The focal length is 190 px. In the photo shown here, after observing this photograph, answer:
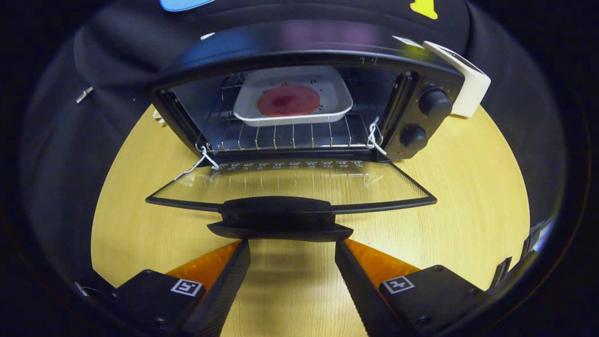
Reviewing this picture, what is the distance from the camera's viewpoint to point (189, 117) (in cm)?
18.4

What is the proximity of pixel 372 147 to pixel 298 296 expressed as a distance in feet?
0.72

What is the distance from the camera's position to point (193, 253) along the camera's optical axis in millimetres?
194

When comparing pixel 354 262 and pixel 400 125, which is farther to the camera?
pixel 400 125

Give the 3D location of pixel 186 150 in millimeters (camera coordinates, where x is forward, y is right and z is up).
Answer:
(289, -201, 37)

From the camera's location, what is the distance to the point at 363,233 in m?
0.21

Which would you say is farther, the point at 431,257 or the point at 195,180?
the point at 195,180

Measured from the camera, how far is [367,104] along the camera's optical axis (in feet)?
0.79

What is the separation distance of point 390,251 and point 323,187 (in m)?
0.13

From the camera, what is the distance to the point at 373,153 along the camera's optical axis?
0.730 feet

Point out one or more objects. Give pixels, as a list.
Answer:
- handle (281, 216)

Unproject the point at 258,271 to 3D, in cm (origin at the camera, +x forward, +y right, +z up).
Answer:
(18.6, -4.7, -14.0)

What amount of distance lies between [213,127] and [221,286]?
235 millimetres

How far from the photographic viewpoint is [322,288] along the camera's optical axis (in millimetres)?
170

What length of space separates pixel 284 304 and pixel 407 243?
175 mm

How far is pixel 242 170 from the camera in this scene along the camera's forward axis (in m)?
0.26

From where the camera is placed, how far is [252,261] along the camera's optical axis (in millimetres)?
193

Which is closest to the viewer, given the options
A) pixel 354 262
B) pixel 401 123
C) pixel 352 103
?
pixel 354 262
